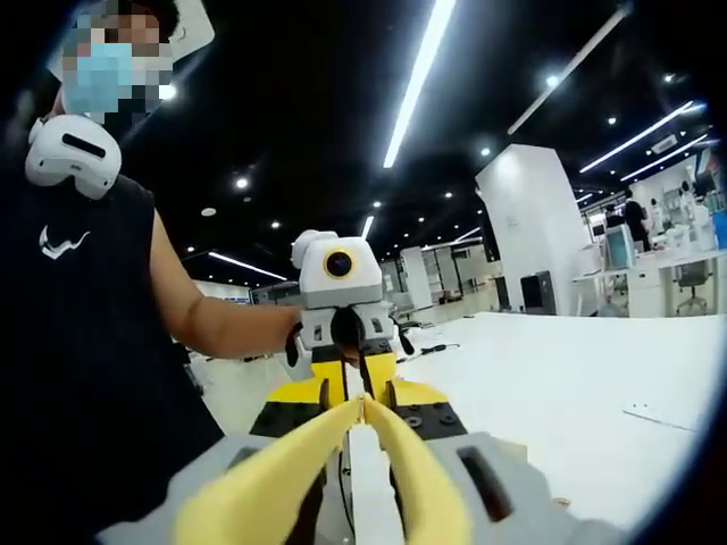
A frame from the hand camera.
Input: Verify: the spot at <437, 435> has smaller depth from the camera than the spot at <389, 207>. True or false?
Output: True.
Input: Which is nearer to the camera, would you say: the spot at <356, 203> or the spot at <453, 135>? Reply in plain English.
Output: The spot at <453, 135>, I think.
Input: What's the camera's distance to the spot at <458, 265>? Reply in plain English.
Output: Depth: 5.35 metres.
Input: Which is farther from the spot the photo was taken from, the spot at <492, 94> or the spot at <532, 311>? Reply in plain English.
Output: Looks like the spot at <532, 311>.
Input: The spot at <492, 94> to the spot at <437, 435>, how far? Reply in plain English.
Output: Close to 2.90 metres.
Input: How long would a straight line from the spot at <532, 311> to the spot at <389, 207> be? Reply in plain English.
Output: Just about 2.96 metres.
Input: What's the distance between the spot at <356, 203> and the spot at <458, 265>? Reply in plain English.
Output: Just about 2.97 metres.
